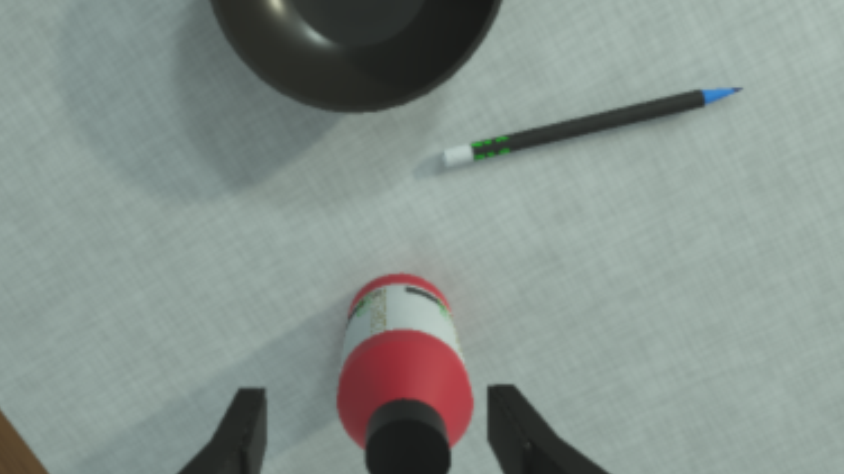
Does reaching the pen mean moving the hand left or right? Answer: right
How far is the bottle beyond where the jaws currently end, along the gripper axis (centimetres)? Leave out the unit. Answer: 5.2
Before approaching the surface at (x=483, y=196), how far must I move horizontally and vertically to be lined up (centimetres)? Answer: 6.1 right, then 4.7 up
Does the hand's line of travel pass the bottle at a distance of 0.8 cm or less? True or false? Answer: false
How much reach is still needed along the approach axis to get level with the pen (centimetres)? Leave out the unit. Answer: 11.7
What's the along-axis gap between the gripper tips and the surface at (x=483, y=196) (centimetres)? Leave out the unit. Answer: 13.3
